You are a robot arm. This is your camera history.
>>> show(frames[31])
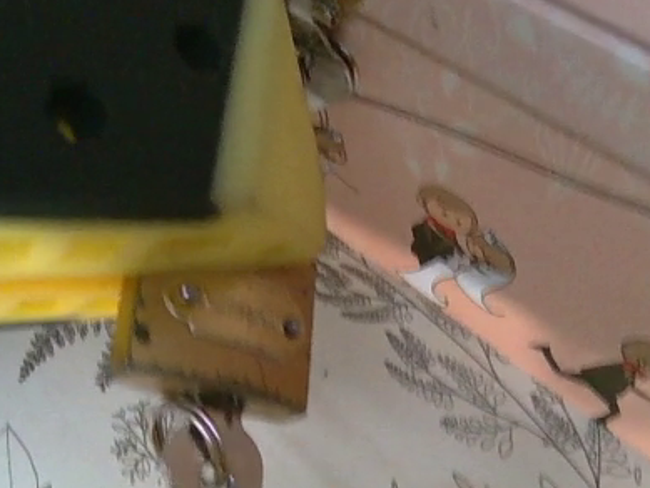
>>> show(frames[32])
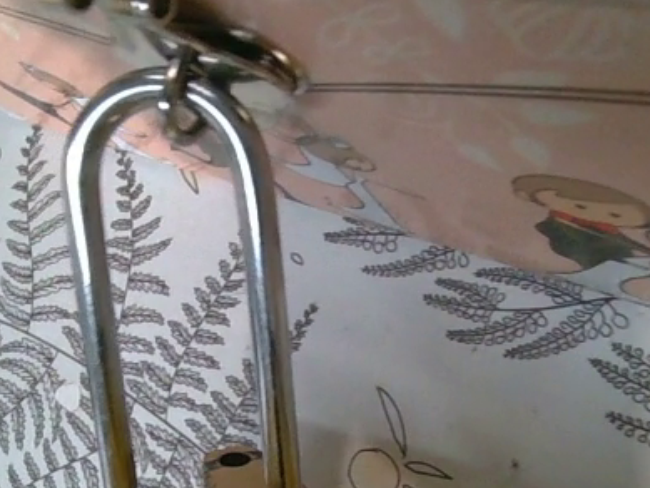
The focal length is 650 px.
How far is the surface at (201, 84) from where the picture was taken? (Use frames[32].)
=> 0.069 metres
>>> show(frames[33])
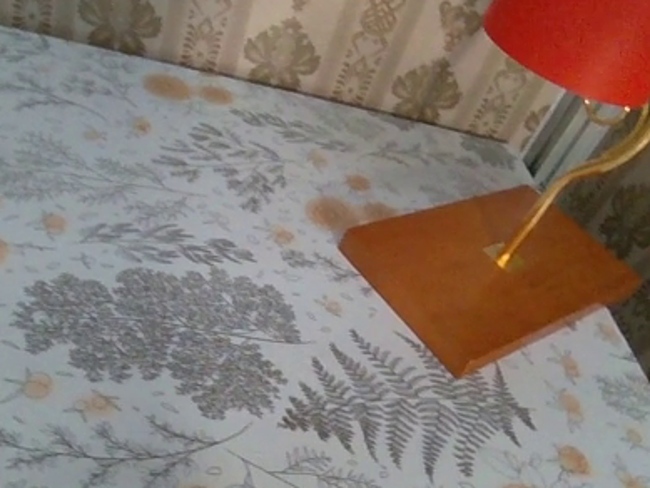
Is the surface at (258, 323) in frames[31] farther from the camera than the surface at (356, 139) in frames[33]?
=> nope
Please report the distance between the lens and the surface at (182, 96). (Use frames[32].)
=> 0.069 metres
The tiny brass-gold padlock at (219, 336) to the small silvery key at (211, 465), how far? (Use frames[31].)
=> 0.018 metres
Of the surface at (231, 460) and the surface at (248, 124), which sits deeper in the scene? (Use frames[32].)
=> the surface at (231, 460)
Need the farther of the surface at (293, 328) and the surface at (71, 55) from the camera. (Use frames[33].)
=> the surface at (71, 55)
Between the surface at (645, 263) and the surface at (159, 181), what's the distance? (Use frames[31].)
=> 0.084 metres
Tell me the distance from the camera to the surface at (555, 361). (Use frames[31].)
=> 0.146 metres
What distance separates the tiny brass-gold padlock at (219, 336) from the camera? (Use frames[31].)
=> 0.087 metres
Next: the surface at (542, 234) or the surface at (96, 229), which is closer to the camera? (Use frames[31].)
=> the surface at (96, 229)
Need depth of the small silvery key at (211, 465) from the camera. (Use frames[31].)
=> 0.088 metres
